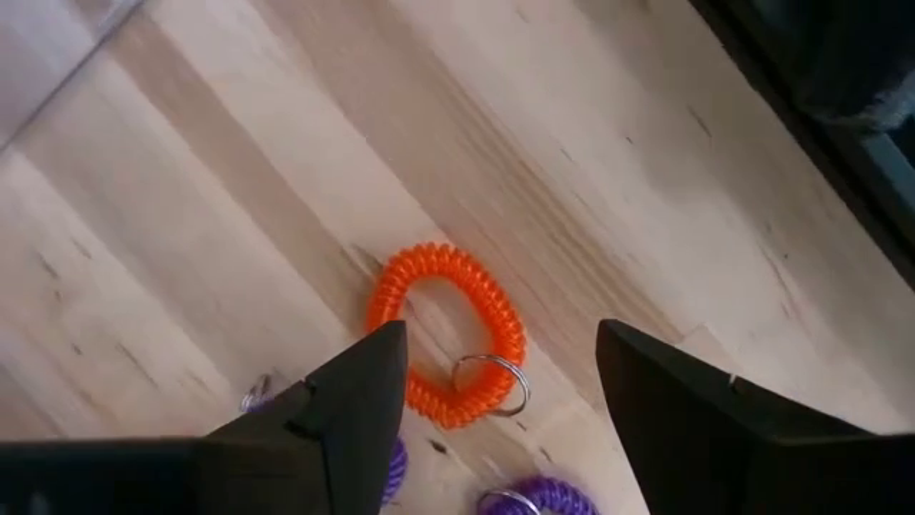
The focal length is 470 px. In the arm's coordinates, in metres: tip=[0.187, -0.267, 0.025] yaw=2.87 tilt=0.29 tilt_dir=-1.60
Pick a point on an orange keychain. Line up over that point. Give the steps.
Orange keychain: pixel (443, 336)
Spot straight below the gripper: (508, 307)
Gap right in the picture ~ -0.022 m
Gap up in the picture ~ -0.011 m
Picture right, in the arm's axes = (cos(yaw), sin(yaw)) = (cos(2.87), sin(2.87)) = (-0.963, 0.268)
Picture up, in the arm's axes = (-sin(yaw), cos(yaw)) = (-0.268, -0.963)
Move = gap right * picture right + gap up * picture up = -0.022 * (-0.963, 0.268) + (-0.011) * (-0.268, -0.963) = (0.024, 0.005) m
Target = tip + move = (0.187, -0.267) + (0.024, 0.005) = (0.211, -0.262) m
Length of the move = sqrt(0.024**2 + 0.005**2) = 0.025 m
Lined up to begin with (within 0.02 m)? 0.025 >= 0.02, so no
